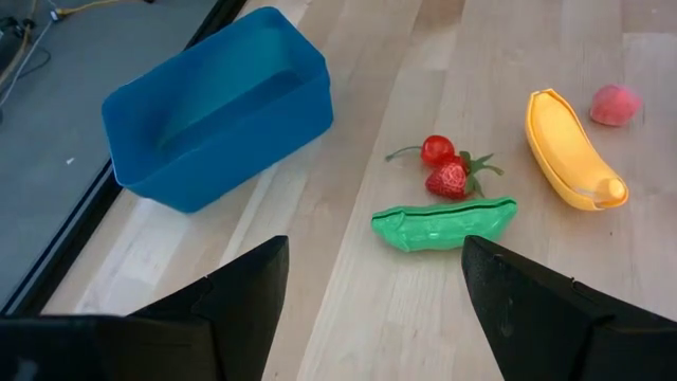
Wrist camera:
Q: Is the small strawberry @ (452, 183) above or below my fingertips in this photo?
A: The small strawberry @ (452, 183) appears above the fingertips in the photo.
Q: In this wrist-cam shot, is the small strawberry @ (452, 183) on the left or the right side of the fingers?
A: Confirmed: right.
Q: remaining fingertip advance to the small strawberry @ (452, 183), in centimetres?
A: 13.0 centimetres ahead.
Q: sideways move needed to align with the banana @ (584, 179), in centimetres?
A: Looks like 13.8 centimetres to the right.
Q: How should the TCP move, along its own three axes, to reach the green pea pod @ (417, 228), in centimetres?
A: Measured from the fingertips in the end effector's frame, the green pea pod @ (417, 228) lies 3.9 centimetres to the right, 4.2 centimetres down and 10.6 centimetres forward.
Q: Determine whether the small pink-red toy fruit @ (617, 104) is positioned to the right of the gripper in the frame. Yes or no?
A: Yes
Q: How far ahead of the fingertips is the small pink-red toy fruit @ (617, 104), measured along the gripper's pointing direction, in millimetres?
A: Approx. 155 millimetres.
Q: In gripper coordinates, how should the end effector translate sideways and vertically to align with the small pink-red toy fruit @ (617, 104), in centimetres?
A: Move 18.7 centimetres to the right and 3.3 centimetres up.
